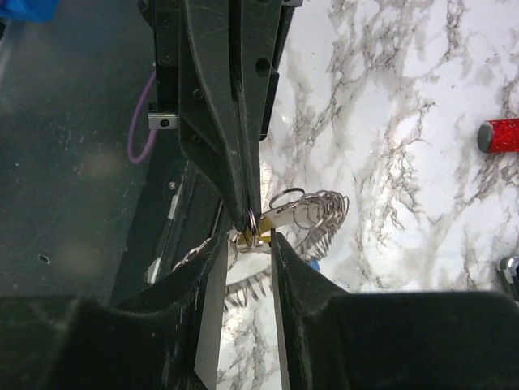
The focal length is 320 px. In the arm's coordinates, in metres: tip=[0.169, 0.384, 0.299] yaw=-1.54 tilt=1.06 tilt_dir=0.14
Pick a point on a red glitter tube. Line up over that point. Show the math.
Red glitter tube: pixel (498, 136)
Going straight down, the gripper lands at: (297, 248)
Offset right in the image ≈ 0.237 m
Offset up in the image ≈ 0.122 m
Image right, in the arm's axes = (cos(yaw), sin(yaw)) = (cos(-1.54), sin(-1.54)) = (0.031, -1.000)
Image up, in the arm's axes = (-sin(yaw), cos(yaw)) = (1.000, 0.031)
Move = offset right × image right + offset up × image up = 0.237 × (0.031, -1.000) + 0.122 × (1.000, 0.031) = (0.129, -0.233) m
New position = tip + move = (0.169, 0.384) + (0.129, -0.233) = (0.298, 0.151) m
Length of the move = √(0.129² + (-0.233)²) = 0.266 m
Lined up before the move (within 0.02 m)? 0.266 ≥ 0.02, so no
